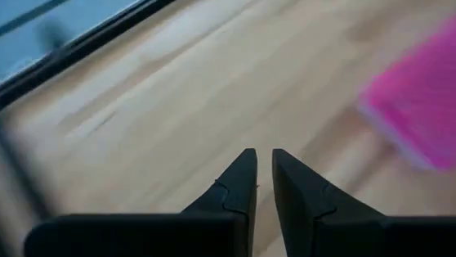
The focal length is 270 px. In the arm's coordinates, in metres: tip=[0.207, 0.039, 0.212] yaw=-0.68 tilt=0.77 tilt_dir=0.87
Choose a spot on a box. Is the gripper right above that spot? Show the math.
Box: pixel (445, 90)
Spot straight below the gripper: (249, 209)
Gap right in the image ~ 0.221 m
Gap up in the image ~ 0.121 m
Image right, in the arm's axes = (cos(yaw), sin(yaw)) = (cos(-0.68), sin(-0.68)) = (0.778, -0.629)
Image up, in the arm's axes = (-sin(yaw), cos(yaw)) = (0.629, 0.778)
Move = gap right * image right + gap up * image up = 0.221 * (0.778, -0.629) + 0.121 * (0.629, 0.778) = (0.248, -0.045) m
Target = tip + move = (0.207, 0.039) + (0.248, -0.045) = (0.455, -0.006) m
Distance to move = sqrt(0.248**2 + (-0.045)**2) = 0.252 m
Lined up (within 0.02 m)? 0.252 >= 0.02, so no
